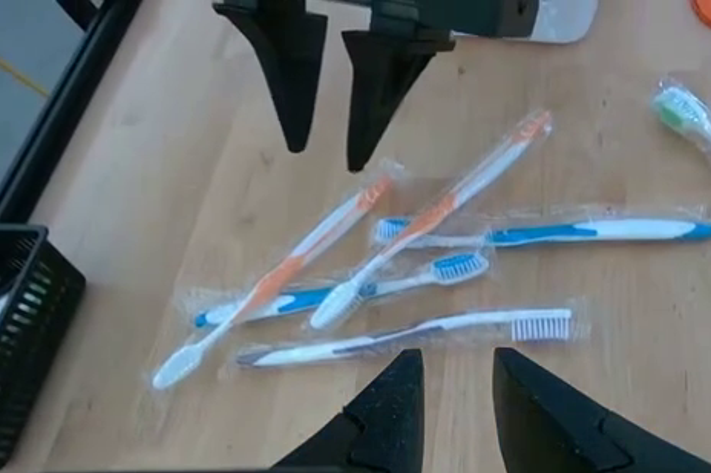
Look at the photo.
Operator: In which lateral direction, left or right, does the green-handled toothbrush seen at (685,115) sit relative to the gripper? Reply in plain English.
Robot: For alignment with the green-handled toothbrush seen at (685,115), the direction of travel is right.
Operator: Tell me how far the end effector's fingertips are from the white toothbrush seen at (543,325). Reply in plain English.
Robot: The distance separating the white toothbrush seen at (543,325) from the fingertips is 157 mm.
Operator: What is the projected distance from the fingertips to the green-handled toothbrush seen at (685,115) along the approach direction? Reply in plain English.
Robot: In the pointing direction, the distance still to close between the jaws and the green-handled toothbrush seen at (685,115) is 202 mm.
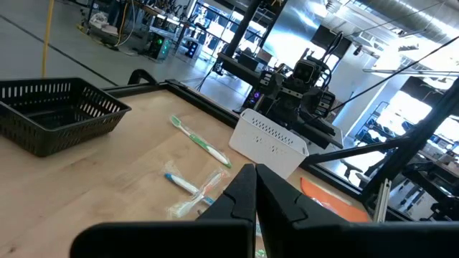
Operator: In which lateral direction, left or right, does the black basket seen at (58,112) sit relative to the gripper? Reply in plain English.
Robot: For alignment with the black basket, the direction of travel is left.
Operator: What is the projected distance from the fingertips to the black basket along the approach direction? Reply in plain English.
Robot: In the pointing direction, the distance still to close between the jaws and the black basket is 260 mm.
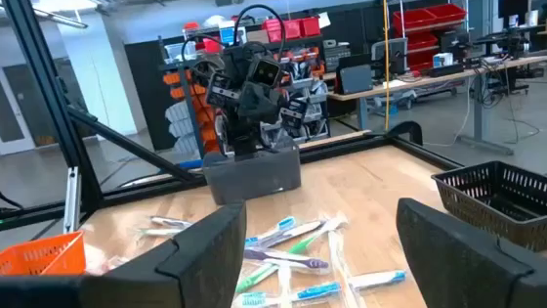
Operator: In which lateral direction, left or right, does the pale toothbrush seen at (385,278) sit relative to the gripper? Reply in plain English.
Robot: For alignment with the pale toothbrush seen at (385,278), the direction of travel is right.
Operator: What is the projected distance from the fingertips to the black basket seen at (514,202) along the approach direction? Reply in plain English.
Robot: In the pointing direction, the distance still to close between the jaws and the black basket is 287 mm.
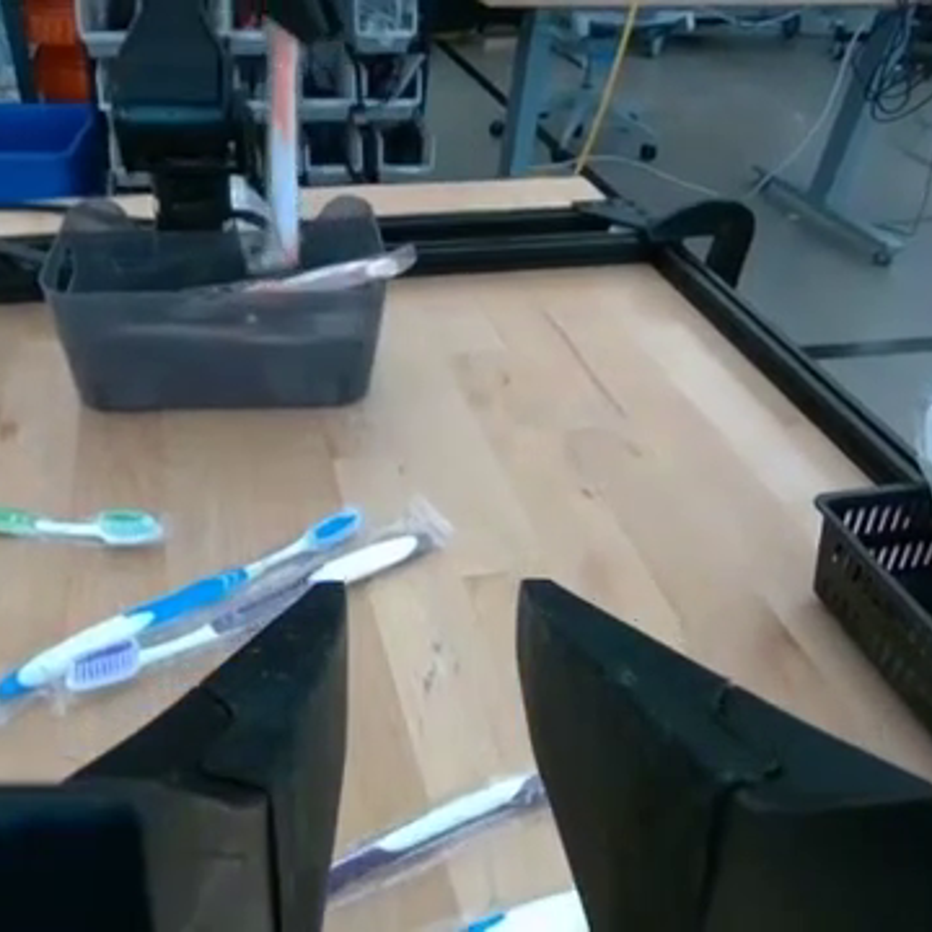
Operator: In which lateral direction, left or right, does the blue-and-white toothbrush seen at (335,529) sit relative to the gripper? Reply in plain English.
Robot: For alignment with the blue-and-white toothbrush seen at (335,529), the direction of travel is left.
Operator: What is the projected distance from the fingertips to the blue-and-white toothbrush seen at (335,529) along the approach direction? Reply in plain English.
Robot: In the pointing direction, the distance still to close between the jaws and the blue-and-white toothbrush seen at (335,529) is 290 mm.
